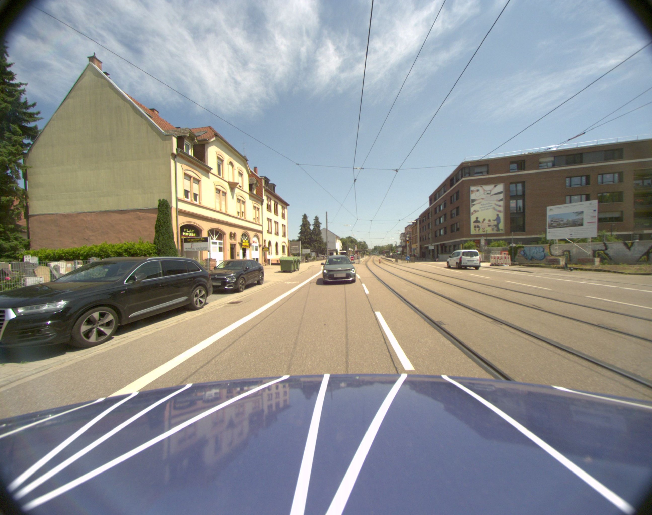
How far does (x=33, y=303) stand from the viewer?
3.95 metres

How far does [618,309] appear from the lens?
6085 mm

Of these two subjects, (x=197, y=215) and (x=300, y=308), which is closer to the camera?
(x=300, y=308)

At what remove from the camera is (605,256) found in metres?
18.8

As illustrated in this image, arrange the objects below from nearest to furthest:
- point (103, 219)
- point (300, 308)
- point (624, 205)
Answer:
point (300, 308) → point (103, 219) → point (624, 205)

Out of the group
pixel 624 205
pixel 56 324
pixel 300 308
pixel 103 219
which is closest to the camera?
pixel 56 324

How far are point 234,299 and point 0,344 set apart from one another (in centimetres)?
645

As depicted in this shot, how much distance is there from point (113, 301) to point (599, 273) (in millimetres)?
23782

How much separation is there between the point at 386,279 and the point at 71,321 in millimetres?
12512

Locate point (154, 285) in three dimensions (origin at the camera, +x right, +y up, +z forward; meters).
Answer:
(-4.38, -0.65, 5.79)

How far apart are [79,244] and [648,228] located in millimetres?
67801

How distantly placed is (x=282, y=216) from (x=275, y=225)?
4.03 m

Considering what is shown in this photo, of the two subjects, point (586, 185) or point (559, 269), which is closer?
point (559, 269)

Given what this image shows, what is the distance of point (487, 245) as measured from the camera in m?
31.7

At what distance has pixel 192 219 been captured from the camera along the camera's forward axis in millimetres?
18438

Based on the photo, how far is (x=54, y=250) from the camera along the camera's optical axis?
17.9 metres

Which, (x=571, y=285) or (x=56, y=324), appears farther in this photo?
(x=571, y=285)

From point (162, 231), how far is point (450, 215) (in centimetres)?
4893

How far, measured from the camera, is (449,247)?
48.8 m

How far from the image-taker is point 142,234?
16807mm

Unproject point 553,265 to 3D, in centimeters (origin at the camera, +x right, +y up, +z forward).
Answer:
(1881, -43, 1905)

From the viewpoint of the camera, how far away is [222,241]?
75.6ft

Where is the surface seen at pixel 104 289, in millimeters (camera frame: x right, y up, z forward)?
(-4707, -614, 4836)
